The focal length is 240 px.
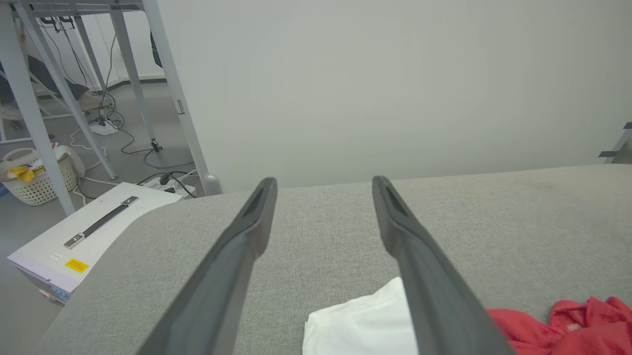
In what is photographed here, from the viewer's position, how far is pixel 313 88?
498 millimetres

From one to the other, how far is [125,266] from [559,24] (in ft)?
2.68

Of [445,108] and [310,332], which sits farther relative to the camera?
[445,108]

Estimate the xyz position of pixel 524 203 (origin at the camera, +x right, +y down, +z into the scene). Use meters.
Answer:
(0.306, 0.051, 0.341)

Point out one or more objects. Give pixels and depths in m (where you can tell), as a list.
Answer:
- laundry basket [37, 181]
- white sleeve [360, 325]: 0.212 m

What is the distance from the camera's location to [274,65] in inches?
18.58

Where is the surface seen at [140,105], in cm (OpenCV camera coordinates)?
(-83.8, -30.6, 113.4)

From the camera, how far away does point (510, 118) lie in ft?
1.76

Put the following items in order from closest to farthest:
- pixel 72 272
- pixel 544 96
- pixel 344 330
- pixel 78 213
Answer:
pixel 344 330 < pixel 72 272 < pixel 544 96 < pixel 78 213

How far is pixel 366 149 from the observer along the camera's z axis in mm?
580

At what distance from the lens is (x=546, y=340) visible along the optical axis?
18.3cm

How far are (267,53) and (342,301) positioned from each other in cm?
43.6

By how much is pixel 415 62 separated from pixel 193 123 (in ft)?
1.60

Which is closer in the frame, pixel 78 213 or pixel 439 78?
pixel 439 78

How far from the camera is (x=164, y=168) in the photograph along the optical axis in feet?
3.41

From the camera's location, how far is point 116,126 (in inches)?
55.11

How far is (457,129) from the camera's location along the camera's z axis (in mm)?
551

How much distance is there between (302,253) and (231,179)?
0.41 m
